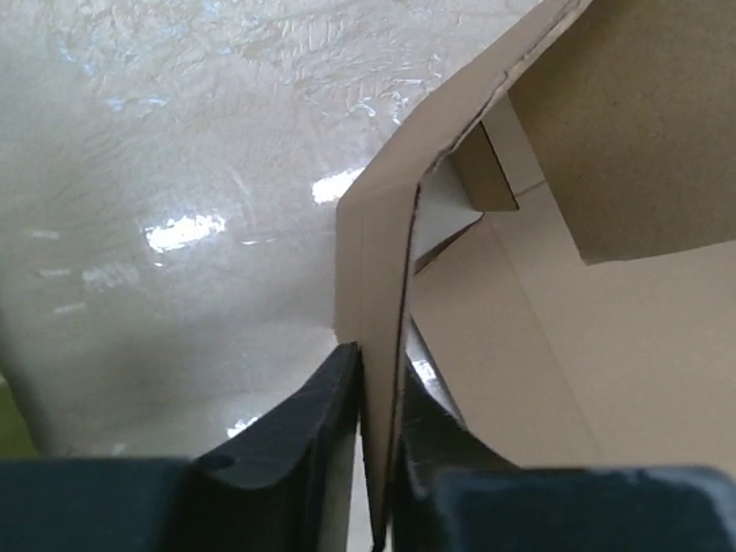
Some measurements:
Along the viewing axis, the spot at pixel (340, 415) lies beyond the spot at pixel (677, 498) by 0.073 m.
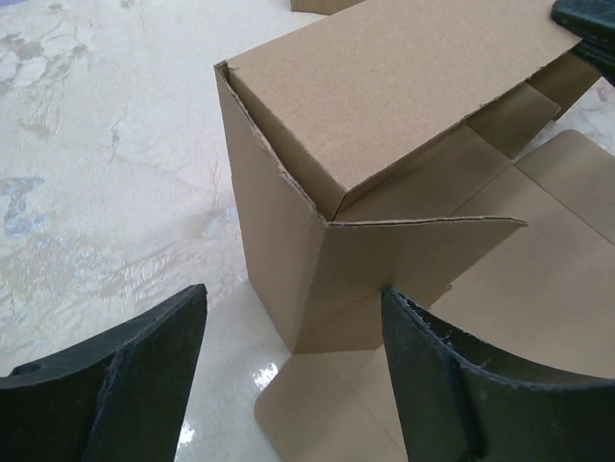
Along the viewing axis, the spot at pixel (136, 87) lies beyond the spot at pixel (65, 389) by 0.293 m.
